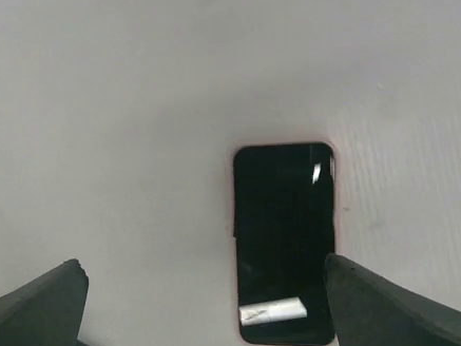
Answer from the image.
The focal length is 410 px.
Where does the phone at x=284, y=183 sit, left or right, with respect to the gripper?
Right.

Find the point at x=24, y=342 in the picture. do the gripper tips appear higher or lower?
Higher.

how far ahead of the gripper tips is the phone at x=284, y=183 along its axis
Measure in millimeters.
116 mm.

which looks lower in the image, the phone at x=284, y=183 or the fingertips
The fingertips.

